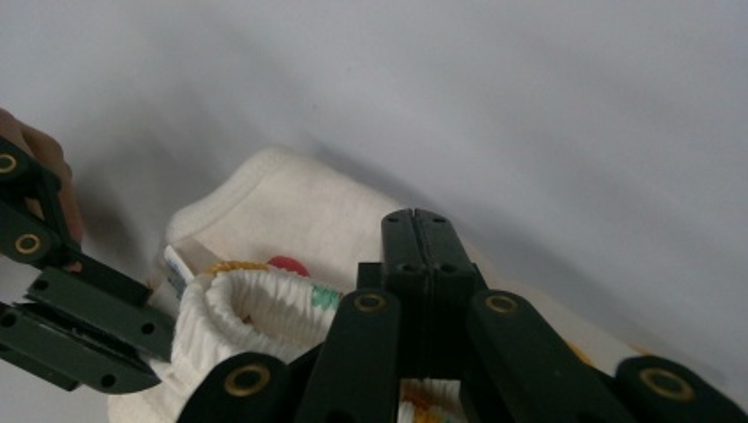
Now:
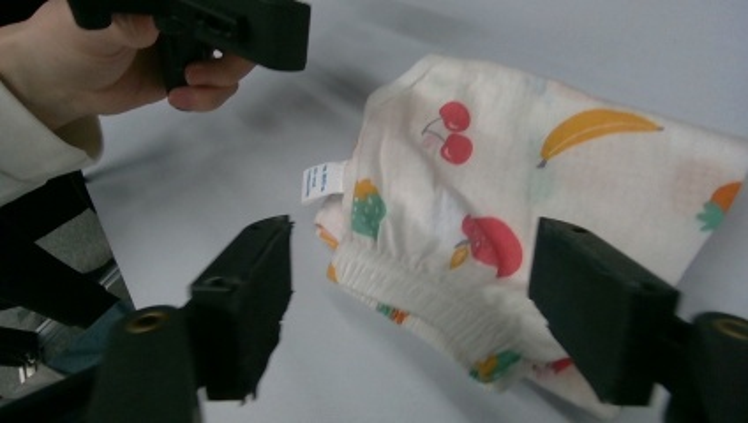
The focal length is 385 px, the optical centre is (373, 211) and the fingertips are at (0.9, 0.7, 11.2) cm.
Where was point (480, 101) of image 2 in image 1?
[327, 256]
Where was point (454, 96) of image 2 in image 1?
[287, 246]
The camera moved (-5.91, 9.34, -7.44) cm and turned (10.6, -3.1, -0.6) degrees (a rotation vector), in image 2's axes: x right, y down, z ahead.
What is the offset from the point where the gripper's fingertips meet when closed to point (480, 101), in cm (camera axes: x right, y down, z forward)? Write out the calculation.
Same point in image 1: (327, 256)
Lens distortion: small
Without the rotation = (327, 256) rotated by (-10.6, 3.1, 0.6) degrees = (346, 330)
Disparity in y = 330 - 101 = 229 px
Pixels from centre = 330 - 211 = 119 px
Depth = (focal length · move down - pixels from centre · move ahead) / disparity = (385 · 9.34 - 119 · (-7.44)) / 229 = (3595.9 - (-885.36)) / 229 = 4481.26 / 229 = 19.6 cm
Right of the camera = (x - centre x) · depth / focal length = (480 - 373) · 19.6 / 385 = 5.4 cm
Down from the camera = (y - centre y) · depth / focal length = (101 - 211) · 19.6 / 385 = -5.6 cm
From the fingertips = (right, down, depth) - fingertips = (5.4, -5.6, 19.6) - (0.9, 0.7, 11.2) = (4.5, -6.3, 8.4) cm
Is that point where the fingertips would close? no
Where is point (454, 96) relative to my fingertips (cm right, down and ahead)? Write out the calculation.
Same point in image 1: (287, 246)
Lens distortion: small
Without the rotation = (287, 246) rotated by (-10.6, 3.1, 0.6) degrees = (305, 318)
Disparity in y = 318 - 96 = 222 px
Pixels from centre = 318 - 211 = 107 px
Depth = (focal length · move down - pixels from centre · move ahead) / disparity = (385 · 9.34 - 107 · (-7.44)) / 222 = (3595.9 - (-796.08)) / 222 = 4391.98 / 222 = 19.8 cm
Right of the camera = (x - centre x) · depth / focal length = (454 - 373) · 19.8 / 385 = 4.2 cm
Down from the camera = (y - centre y) · depth / focal length = (96 - 211) · 19.8 / 385 = -5.9 cm
From the fingertips = (right, down, depth) - fingertips = (4.2, -5.9, 19.8) - (0.9, 0.7, 11.2) = (3.3, -6.6, 8.6) cm
Is that point where the fingertips would close? no
